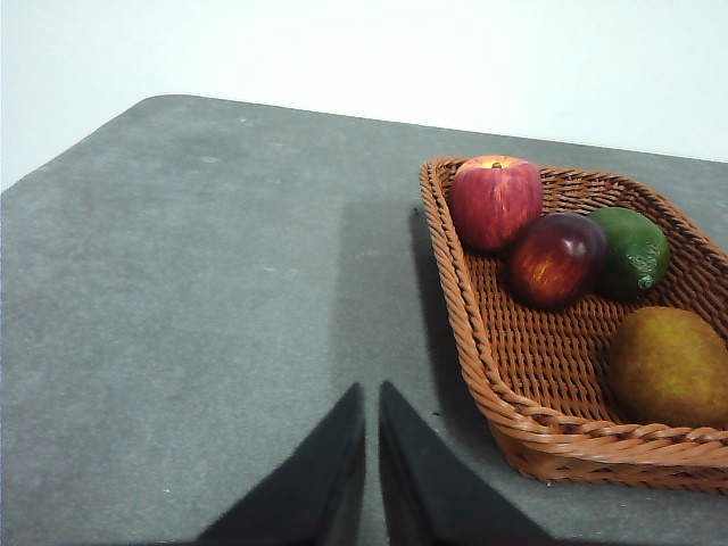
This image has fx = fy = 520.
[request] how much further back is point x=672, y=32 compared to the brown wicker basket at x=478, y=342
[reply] Roughly 408 mm.
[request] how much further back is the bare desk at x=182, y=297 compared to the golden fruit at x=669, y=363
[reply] Roughly 79 mm.
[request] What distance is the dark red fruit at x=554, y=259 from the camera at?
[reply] Roughly 322 mm.
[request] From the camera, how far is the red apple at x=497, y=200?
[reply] Roughly 365 mm.
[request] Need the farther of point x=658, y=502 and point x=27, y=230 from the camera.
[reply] Point x=27, y=230.
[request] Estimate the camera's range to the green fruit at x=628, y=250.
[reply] Roughly 344 mm.
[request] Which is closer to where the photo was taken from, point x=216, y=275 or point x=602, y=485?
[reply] Point x=602, y=485.
